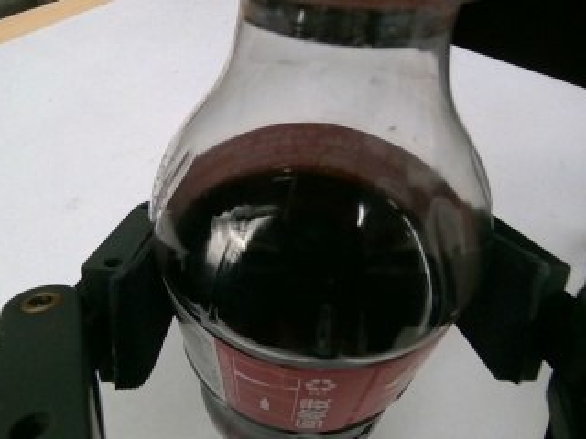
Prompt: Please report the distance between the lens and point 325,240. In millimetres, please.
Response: 68

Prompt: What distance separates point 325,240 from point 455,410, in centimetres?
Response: 16.5

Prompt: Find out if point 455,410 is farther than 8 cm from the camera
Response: Yep.

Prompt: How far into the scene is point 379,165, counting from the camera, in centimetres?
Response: 6.8

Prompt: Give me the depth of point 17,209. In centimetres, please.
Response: 23.9

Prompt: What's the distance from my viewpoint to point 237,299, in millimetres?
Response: 70

